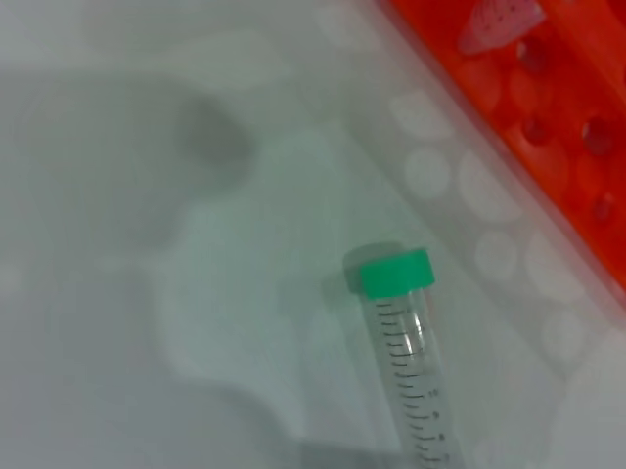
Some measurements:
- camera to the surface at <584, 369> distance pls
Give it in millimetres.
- Approximately 201 mm.
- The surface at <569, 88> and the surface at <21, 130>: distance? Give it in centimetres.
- Straight line: 16 cm.
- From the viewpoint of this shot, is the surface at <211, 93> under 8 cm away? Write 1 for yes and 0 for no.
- 0
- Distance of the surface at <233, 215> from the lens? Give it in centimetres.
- Roughly 17 cm from the viewpoint.
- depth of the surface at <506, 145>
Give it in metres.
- Estimated at 0.19 m.
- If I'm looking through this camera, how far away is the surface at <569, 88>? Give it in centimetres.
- Maybe 19 cm.
